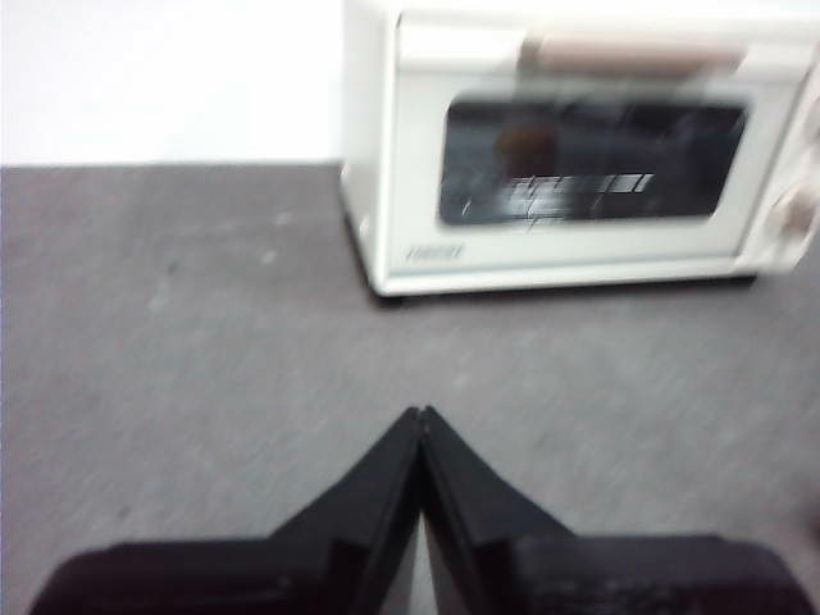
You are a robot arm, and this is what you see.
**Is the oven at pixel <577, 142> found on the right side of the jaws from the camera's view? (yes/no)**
Yes

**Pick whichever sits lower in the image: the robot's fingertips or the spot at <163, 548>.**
The spot at <163, 548>

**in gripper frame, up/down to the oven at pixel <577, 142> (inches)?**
Up 1.5 inches

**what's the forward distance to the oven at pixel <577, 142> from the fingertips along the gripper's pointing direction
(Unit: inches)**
11.7 inches

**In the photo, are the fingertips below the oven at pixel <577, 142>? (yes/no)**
Yes

